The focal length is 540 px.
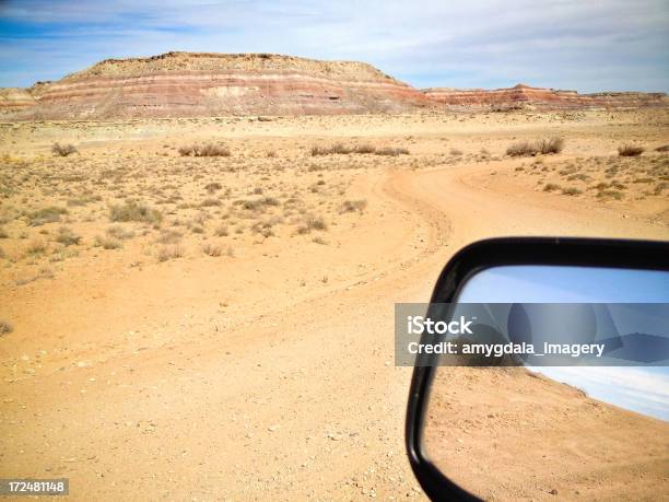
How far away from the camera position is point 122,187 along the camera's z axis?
25.3 meters

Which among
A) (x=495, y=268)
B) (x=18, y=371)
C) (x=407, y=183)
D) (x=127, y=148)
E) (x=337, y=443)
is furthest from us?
(x=127, y=148)

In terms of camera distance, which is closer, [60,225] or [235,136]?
[60,225]

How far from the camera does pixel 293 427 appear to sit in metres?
4.79

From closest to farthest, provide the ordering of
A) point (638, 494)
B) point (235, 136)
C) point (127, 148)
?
point (638, 494) < point (127, 148) < point (235, 136)

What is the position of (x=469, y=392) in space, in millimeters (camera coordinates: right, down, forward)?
(630, 658, 2512)

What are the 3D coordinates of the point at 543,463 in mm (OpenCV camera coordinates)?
(750, 760, 1928)

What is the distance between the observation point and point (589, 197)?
18562 mm

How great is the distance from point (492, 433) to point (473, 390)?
0.32m

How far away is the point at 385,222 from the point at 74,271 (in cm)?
800

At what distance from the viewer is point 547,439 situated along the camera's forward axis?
6.51 feet

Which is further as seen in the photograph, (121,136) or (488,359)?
(121,136)

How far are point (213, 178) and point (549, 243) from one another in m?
27.0

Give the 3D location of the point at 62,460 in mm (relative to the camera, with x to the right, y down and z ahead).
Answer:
(-2229, 1722, 4414)

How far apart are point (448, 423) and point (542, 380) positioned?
1.76 feet

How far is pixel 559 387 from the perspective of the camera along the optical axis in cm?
194

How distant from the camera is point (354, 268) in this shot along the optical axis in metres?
10.7

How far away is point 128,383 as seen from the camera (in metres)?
5.89

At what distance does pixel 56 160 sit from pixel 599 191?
1536 inches

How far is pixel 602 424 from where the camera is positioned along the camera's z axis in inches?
70.5

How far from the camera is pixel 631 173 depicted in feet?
71.9

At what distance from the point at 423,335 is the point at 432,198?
16837 millimetres
